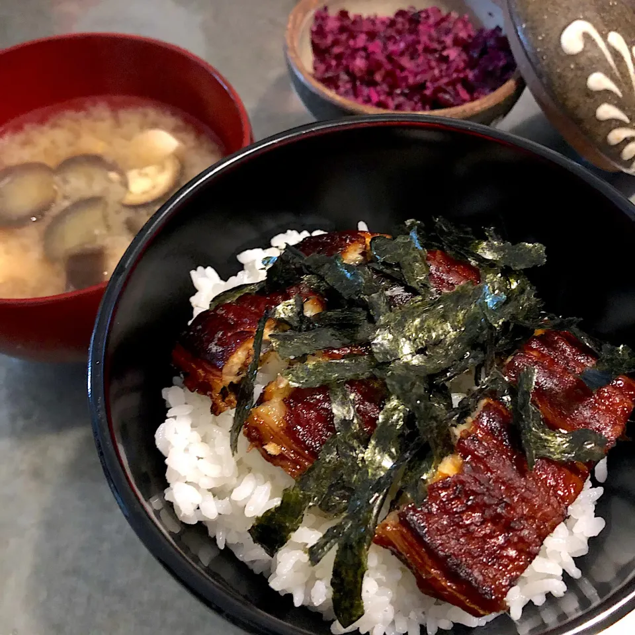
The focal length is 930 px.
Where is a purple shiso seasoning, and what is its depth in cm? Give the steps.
Pixel: (408, 58)
Edges: (313, 50), (515, 66)
Size in pixels = √((515 − 313)² + (66 − 50)²) = 203 px
Physical size ≈ 7.7 cm
Depth = focal length × physical size / size in pixels = 930 × 7.7 / 203 = 35.3 cm
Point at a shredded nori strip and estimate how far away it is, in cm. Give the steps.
Pixel: (362, 514)
Edges: (337, 617), (396, 399)
Size in pixels = √((396 − 337)² + (617 − 399)²) = 226 px
Physical size ≈ 5.2 cm
Depth = focal length × physical size / size in pixels = 930 × 5.2 / 226 = 21.4 cm
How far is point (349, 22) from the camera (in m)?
0.359
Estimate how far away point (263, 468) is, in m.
0.237
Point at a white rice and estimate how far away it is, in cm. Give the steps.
Pixel: (264, 484)
Edges: (162, 424), (519, 613)
Size in pixels = √((519 − 162)² + (613 − 424)²) = 404 px
Physical size ≈ 10.1 cm
Depth = focal length × physical size / size in pixels = 930 × 10.1 / 404 = 23.2 cm
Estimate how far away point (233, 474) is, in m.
0.236
